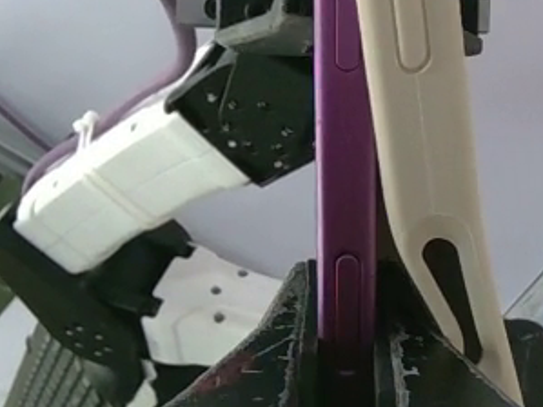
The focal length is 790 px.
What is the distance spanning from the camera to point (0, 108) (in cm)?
82.9

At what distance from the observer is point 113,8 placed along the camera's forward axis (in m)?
0.745

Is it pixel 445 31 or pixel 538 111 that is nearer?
pixel 445 31

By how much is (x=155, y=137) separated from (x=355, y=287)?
0.907ft

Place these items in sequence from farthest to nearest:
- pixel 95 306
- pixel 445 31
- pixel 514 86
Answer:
pixel 514 86, pixel 95 306, pixel 445 31

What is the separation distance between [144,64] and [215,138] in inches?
17.30

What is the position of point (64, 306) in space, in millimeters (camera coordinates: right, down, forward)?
(-123, 61, 498)

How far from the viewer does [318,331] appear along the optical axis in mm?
109

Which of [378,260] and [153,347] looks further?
[153,347]

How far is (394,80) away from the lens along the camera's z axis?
0.298 ft

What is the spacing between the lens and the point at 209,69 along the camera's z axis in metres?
0.325

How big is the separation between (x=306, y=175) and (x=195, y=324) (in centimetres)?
30.1

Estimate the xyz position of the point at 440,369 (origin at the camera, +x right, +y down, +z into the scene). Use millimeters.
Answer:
(20, 20, 92)

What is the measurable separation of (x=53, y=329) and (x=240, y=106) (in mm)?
256

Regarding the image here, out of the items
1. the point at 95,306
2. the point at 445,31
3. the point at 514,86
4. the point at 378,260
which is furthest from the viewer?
the point at 514,86

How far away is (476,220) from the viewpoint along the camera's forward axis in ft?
0.323

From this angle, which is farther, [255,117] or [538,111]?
[538,111]

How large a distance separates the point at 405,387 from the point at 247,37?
0.109 meters

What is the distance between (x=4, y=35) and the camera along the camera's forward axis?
0.787 m

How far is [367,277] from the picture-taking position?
0.107 metres

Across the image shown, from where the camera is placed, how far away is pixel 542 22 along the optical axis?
0.658 metres

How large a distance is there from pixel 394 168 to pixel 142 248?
42.9 centimetres

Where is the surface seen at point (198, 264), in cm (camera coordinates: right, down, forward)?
(-4.5, 3.9, 52.2)
